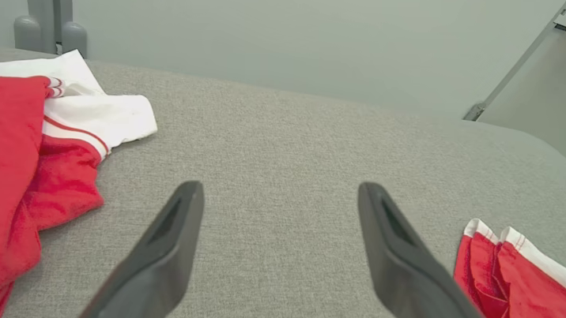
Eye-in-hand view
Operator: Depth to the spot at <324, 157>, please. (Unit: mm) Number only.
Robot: 367
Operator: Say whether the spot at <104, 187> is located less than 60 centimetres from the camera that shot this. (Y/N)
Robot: Y
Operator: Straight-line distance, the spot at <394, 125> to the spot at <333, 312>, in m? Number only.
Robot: 0.291
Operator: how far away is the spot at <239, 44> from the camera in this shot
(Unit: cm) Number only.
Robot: 71.9
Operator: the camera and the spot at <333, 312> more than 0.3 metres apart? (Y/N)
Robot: N
